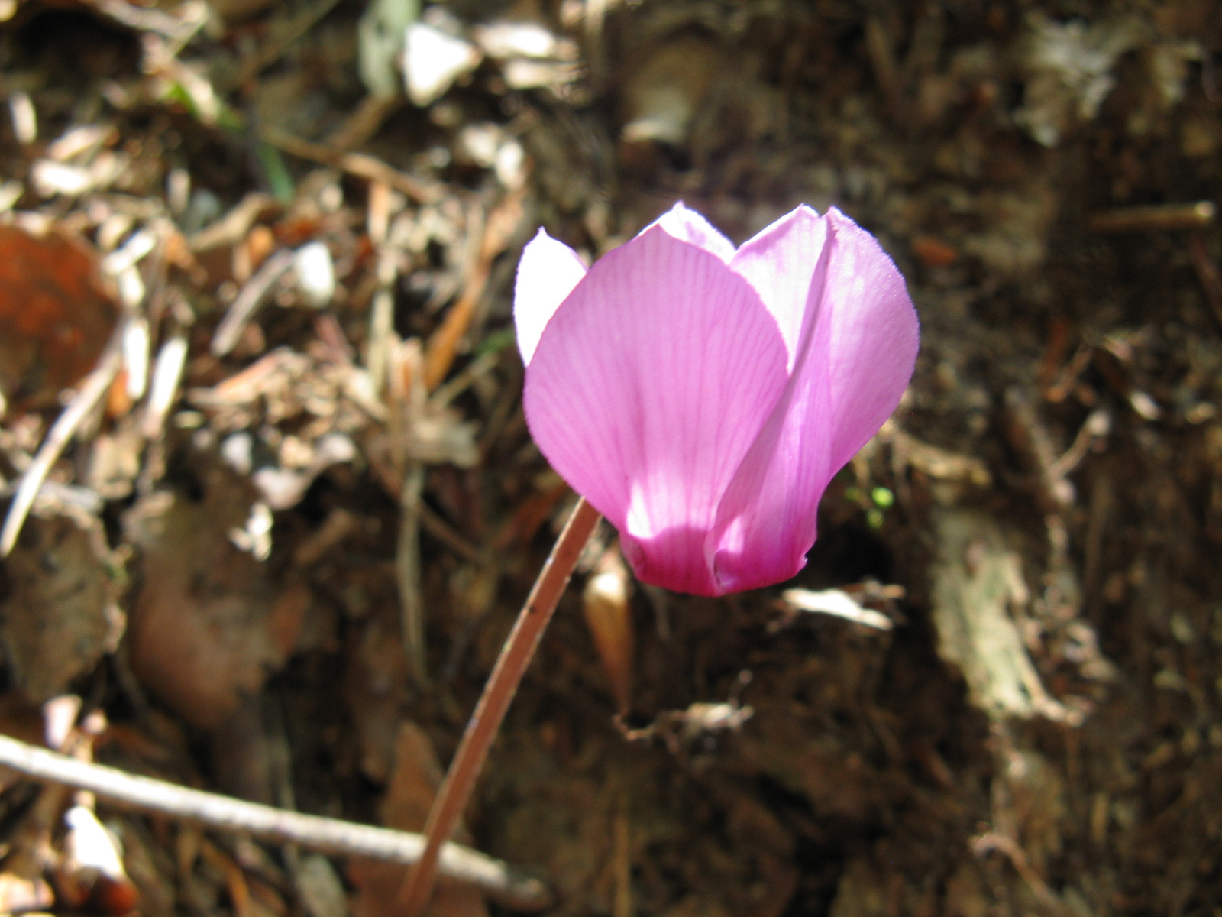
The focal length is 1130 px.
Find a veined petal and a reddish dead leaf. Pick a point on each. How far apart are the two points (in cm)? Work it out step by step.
Veined petal: pixel (820, 407), depth ≈ 6.1 cm
Reddish dead leaf: pixel (205, 607), depth ≈ 9.5 cm
Gap across the image ≈ 4.8 cm
Depth gap = 9.5 − 6.1 = 3.4 cm
Total distance = √(gap across the image² + depth gap²) = √(4.8² + 3.4²) = 5.9 cm
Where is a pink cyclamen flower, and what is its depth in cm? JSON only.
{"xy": [712, 384], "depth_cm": 6.0}
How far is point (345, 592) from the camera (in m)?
0.10
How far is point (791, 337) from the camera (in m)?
0.06
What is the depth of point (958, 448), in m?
0.10
